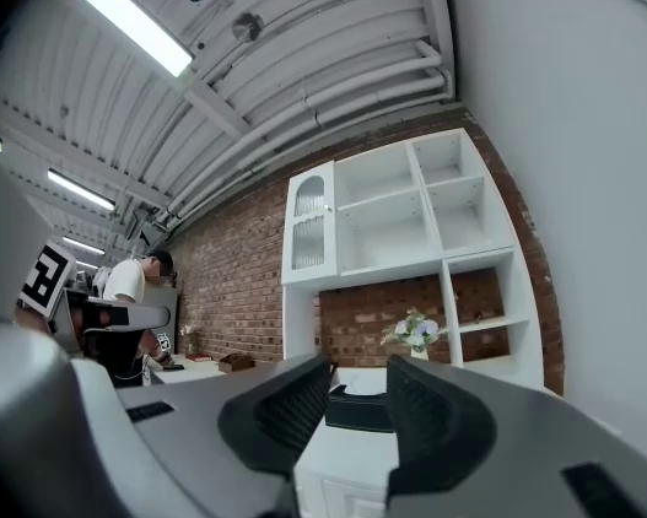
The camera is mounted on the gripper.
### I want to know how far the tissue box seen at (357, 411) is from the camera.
Measured from the camera, the tissue box seen at (357, 411) is 15.9 inches away.

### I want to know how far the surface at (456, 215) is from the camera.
Measured from the camera, the surface at (456, 215) is 30.6 inches away.

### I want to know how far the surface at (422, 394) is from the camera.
Measured from the camera, the surface at (422, 394) is 2.2 inches away.

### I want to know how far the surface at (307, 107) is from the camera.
Measured from the camera, the surface at (307, 107) is 45.1 inches away.

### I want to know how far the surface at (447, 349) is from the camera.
Measured from the camera, the surface at (447, 349) is 26.8 inches away.

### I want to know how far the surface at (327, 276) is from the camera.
Measured from the camera, the surface at (327, 276) is 29.9 inches away.

